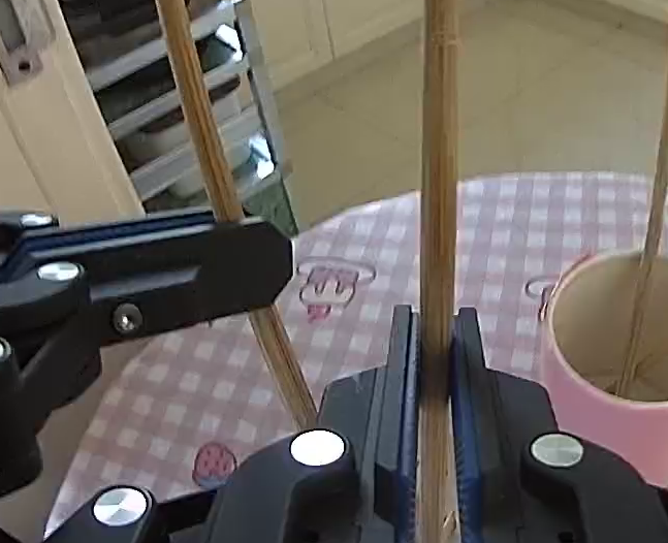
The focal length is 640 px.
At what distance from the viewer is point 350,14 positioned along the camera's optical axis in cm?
178.7

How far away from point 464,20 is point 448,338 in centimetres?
217.5

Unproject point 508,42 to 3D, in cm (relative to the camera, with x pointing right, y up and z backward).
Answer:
(55.4, 73.1, -190.0)

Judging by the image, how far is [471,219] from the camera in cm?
43.1

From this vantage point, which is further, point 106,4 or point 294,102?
point 294,102

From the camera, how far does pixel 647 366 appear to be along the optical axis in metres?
0.26

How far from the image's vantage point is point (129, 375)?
39.4 centimetres

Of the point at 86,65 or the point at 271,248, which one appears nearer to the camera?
the point at 271,248

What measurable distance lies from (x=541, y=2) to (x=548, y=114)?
71.9 cm

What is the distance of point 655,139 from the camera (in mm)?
1461

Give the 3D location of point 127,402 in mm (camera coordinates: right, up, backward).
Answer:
(-129, -84, -379)

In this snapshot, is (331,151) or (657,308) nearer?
(657,308)

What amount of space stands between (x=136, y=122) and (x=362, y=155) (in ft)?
2.78

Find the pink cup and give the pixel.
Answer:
(639, 405)

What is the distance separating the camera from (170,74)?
0.92m

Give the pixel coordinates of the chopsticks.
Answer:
(438,156)

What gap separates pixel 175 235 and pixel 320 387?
259mm

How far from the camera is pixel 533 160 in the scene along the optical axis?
1501mm

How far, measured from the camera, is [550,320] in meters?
0.24
